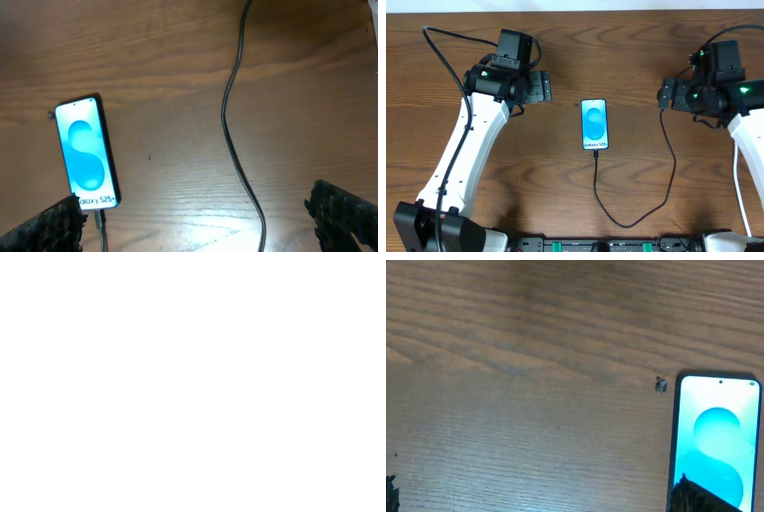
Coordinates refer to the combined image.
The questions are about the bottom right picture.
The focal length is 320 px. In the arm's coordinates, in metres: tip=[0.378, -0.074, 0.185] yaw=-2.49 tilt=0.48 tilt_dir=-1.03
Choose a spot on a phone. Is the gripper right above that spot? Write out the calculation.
Phone: at (715, 448)
Spot straight below the gripper: (522, 426)
Gap right in the picture: about 0.171 m
Gap up in the picture: about -0.017 m
Picture right, in the arm's axes = (cos(yaw), sin(yaw)) = (cos(-2.49), sin(-2.49)) = (-0.795, -0.606)
Picture up, in the arm's axes = (-sin(yaw), cos(yaw)) = (0.606, -0.795)
Move = gap right * picture right + gap up * picture up = 0.171 * (-0.795, -0.606) + (-0.017) * (0.606, -0.795) = (-0.146, -0.090) m
New position = tip + move = (0.378, -0.074) + (-0.146, -0.090) = (0.232, -0.164) m
Length of the move = sqrt((-0.146)^2 + (-0.090)^2) = 0.172 m
Lined up (within 0.02 m)? 0.172 >= 0.02, so no
